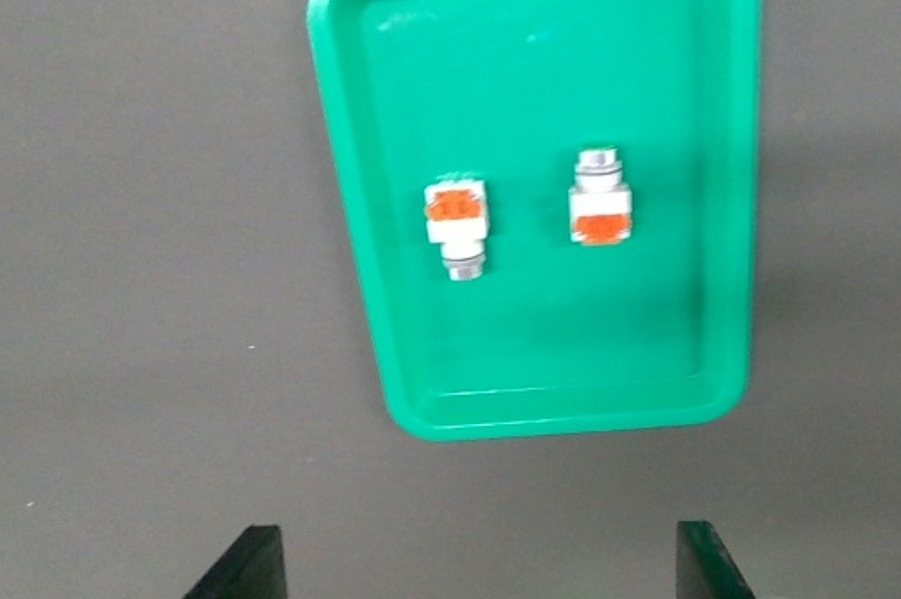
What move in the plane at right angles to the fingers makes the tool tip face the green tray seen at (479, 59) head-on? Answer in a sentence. Adjust 0.020 meters to the left and 0.201 meters up.
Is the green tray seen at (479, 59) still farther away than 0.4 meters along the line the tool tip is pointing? Nope
